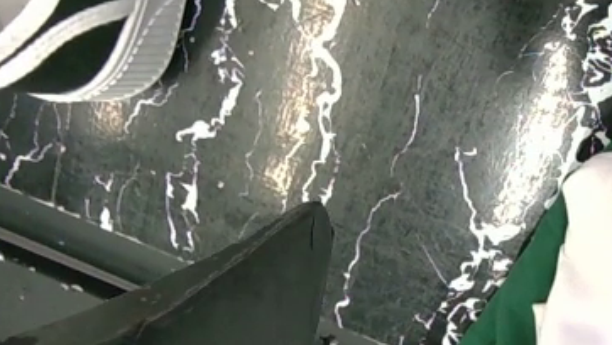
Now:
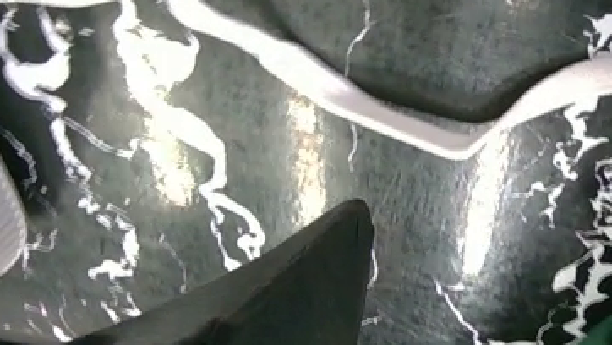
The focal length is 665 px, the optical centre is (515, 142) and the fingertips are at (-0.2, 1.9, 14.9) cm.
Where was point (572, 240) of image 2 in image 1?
[564, 101]
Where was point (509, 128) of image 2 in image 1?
out of view
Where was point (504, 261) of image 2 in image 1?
[512, 122]
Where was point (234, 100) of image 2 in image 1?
out of view
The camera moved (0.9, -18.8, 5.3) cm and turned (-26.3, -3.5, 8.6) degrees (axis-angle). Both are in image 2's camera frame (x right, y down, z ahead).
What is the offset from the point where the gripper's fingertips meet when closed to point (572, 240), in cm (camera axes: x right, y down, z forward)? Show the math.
In image 1: (564, 101)
Lens distortion: small
Corrected for the turn = (564, 101) rotated by (26.3, 3.5, -8.6) degrees = (583, -252)
Parallax in y = -252 - 240 = -492 px
Pixels from centre = -252 - 142 = -394 px
Depth = (focal length * move down - pixels from centre * move ahead) / parallax = (665 * (-18.8) - (-394) * 5.3) / (-492) = (-12502 - (-2088.2)) / (-492) = -10413.8 / (-492) = 21.2 cm
Right of the camera = (x - centre x) * depth / focal length = (572 - 515) * 21.2 / 665 = 1.8 cm
Down from the camera = (y - centre y) * depth / focal length = (240 - 142) * 21.2 / 665 = 3.1 cm
From the fingertips = (right, down, depth) - fingertips = (1.8, 3.1, 21.2) - (-0.2, 1.9, 14.9) = (2.0, 1.2, 6.3) cm
Is that point where the fingertips would close? no
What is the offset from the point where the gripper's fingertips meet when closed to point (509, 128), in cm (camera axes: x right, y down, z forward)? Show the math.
In image 1: out of view, so can't triangulate
Depth ≈ 17.8 cm
Right of the camera = (x - centre x) * depth / focal length = (509 - 515) * 17.8 / 665 = -0.2 cm
Down from the camera = (y - centre y) * depth / focal length = (128 - 142) * 17.8 / 665 = -0.4 cm
From the fingertips = (right, down, depth) - fingertips = (-0.2, -0.4, 17.8) - (-0.2, 1.9, 14.9) = (0.0, -2.3, 2.9) cm
Is that point where the fingertips would close? no
